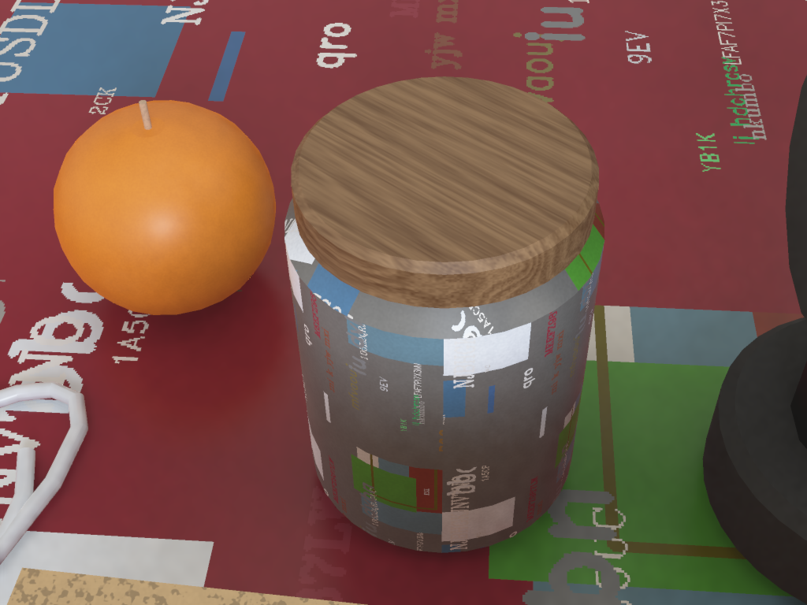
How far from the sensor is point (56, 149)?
18.81 inches

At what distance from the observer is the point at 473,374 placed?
27.1cm

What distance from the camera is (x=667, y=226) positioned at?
436 millimetres

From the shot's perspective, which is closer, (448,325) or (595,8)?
(448,325)

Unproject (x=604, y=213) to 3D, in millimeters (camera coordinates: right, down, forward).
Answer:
(80, -35, 442)

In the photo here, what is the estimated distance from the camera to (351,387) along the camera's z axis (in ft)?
0.94

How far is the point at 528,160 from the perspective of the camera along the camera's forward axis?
0.904ft

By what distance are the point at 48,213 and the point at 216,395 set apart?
0.12 m

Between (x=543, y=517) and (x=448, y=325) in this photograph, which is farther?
(x=543, y=517)

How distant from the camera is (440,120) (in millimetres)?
288

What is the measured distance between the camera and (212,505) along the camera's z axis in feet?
1.15

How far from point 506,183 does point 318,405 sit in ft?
0.28

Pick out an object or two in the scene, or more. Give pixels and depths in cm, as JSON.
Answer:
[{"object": "jar", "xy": [444, 306], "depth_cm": 25.8}]

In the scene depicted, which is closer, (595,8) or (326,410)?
(326,410)

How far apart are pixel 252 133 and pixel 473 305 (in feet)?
0.82

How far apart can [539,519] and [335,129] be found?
0.14m

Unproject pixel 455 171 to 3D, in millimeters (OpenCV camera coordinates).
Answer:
(13, -32, 273)

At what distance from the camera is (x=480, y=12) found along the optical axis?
1.795 feet
